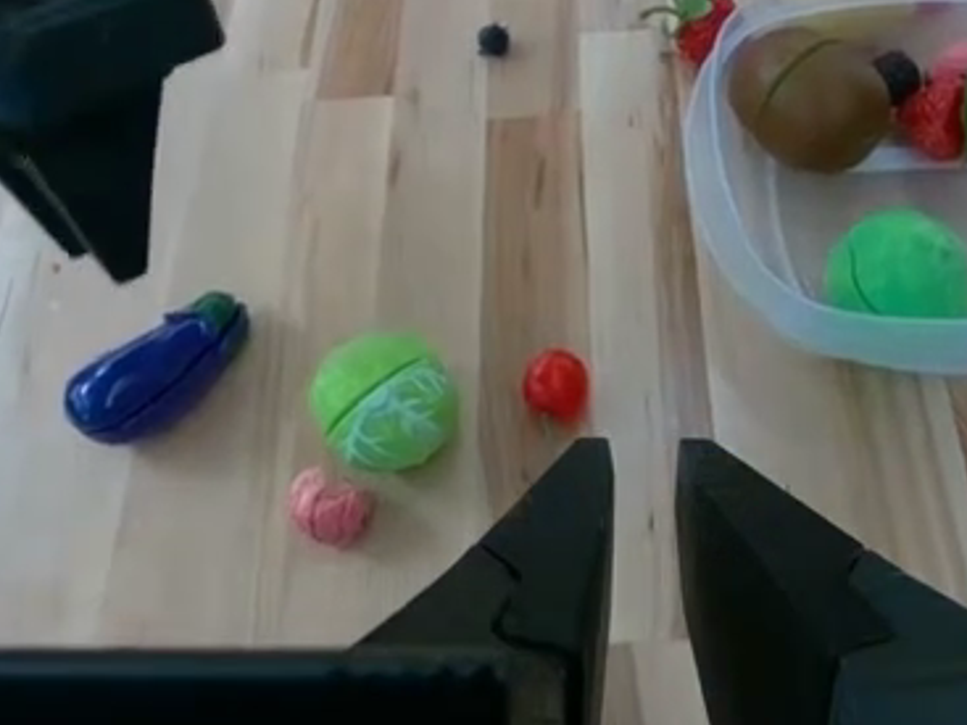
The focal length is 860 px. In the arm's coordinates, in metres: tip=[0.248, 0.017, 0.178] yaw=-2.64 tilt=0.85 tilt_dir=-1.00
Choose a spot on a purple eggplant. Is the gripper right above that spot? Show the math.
Purple eggplant: at (143, 383)
Going straight down, the gripper lands at: (662, 675)
Offset right in the image ≈ -0.186 m
Offset up in the image ≈ 0.098 m
Image right, in the arm's axes = (cos(yaw), sin(yaw)) = (cos(-2.64), sin(-2.64)) = (-0.877, -0.481)
Image up, in the arm's axes = (-sin(yaw), cos(yaw)) = (0.481, -0.877)
Move = offset right · image right + offset up · image up = -0.186 · (-0.877, -0.481) + 0.098 · (0.481, -0.877) = (0.210, 0.004) m
Target = tip + move = (0.248, 0.017) + (0.210, 0.004) = (0.458, 0.021) m
Distance to move = √(0.210² + 0.004²) = 0.210 m
Lined up (within 0.02 m)? 0.210 ≥ 0.02, so no
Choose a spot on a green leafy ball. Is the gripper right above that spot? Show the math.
Green leafy ball: at (383, 391)
Going straight down, the gripper lands at: (662, 675)
Offset right in the image ≈ -0.091 m
Offset up in the image ≈ 0.088 m
Image right, in the arm's axes = (cos(yaw), sin(yaw)) = (cos(-2.64), sin(-2.64)) = (-0.877, -0.481)
Image up, in the arm's axes = (-sin(yaw), cos(yaw)) = (0.481, -0.877)
Move = offset right · image right + offset up · image up = -0.091 · (-0.877, -0.481) + 0.088 · (0.481, -0.877) = (0.122, -0.033) m
Target = tip + move = (0.248, 0.017) + (0.122, -0.033) = (0.370, -0.016) m
Distance to move = √(0.122² + (-0.033)²) = 0.126 m
Lined up (within 0.02 m)? 0.126 ≥ 0.02, so no
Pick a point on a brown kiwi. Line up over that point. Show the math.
Brown kiwi: at (804, 85)
Going straight down, the gripper lands at: (662, 675)
Offset right in the image ≈ 0.067 m
Offset up in the image ≈ 0.212 m
Image right, in the arm's axes = (cos(yaw), sin(yaw)) = (cos(-2.64), sin(-2.64)) = (-0.877, -0.481)
Image up, in the arm's axes = (-sin(yaw), cos(yaw)) = (0.481, -0.877)
Move = offset right · image right + offset up · image up = 0.067 · (-0.877, -0.481) + 0.212 · (0.481, -0.877) = (0.043, -0.218) m
Target = tip + move = (0.248, 0.017) + (0.043, -0.218) = (0.291, -0.201) m
Distance to move = √(0.043² + (-0.218)²) = 0.222 m
Lined up already (within 0.02 m)? 0.222 ≥ 0.02, so no
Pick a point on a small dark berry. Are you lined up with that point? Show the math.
Small dark berry: at (894, 64)
Going straight down, the gripper lands at: (662, 675)
Offset right in the image ≈ 0.107 m
Offset up in the image ≈ 0.230 m
Image right, in the arm's axes = (cos(yaw), sin(yaw)) = (cos(-2.64), sin(-2.64)) = (-0.877, -0.481)
Image up, in the arm's axes = (-sin(yaw), cos(yaw)) = (0.481, -0.877)
Move = offset right · image right + offset up · image up = 0.107 · (-0.877, -0.481) + 0.230 · (0.481, -0.877) = (0.017, -0.253) m
Target = tip + move = (0.248, 0.017) + (0.017, -0.253) = (0.265, -0.236) m
Distance to move = √(0.017² + (-0.253)²) = 0.254 m
Lined up (within 0.02 m)? 0.254 ≥ 0.02, so no
